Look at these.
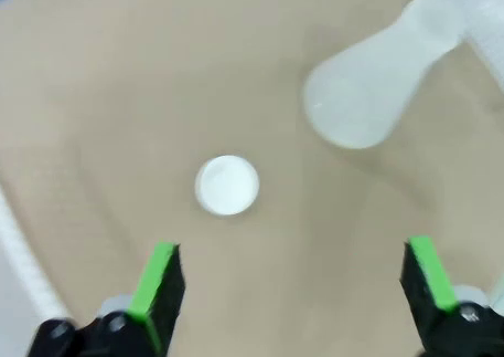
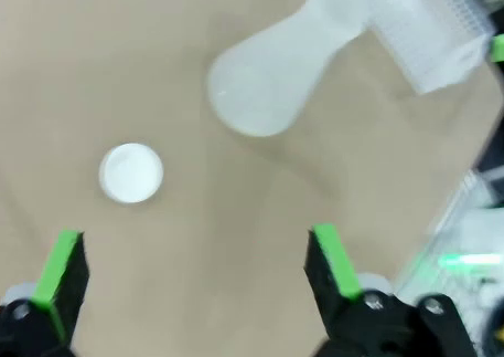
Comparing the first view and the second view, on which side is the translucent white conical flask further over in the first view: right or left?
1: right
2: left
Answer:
1
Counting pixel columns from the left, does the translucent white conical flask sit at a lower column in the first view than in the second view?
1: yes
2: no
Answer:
2
